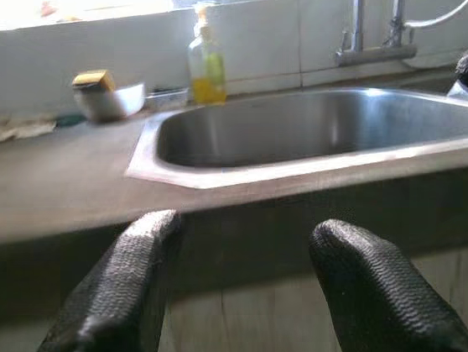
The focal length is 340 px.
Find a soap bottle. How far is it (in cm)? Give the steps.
Pixel: (205, 59)
Edge pixels: (189, 57), (220, 52)
Size in pixels = √((220 - 189)² + (57 - 52)²) = 31 px
Real size ≈ 6.5 cm
Depth = focal length · real size / size in pixels = 340 · 6.5 / 31 = 71.3 cm
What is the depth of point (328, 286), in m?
0.090
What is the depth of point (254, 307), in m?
0.315
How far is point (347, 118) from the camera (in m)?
0.706
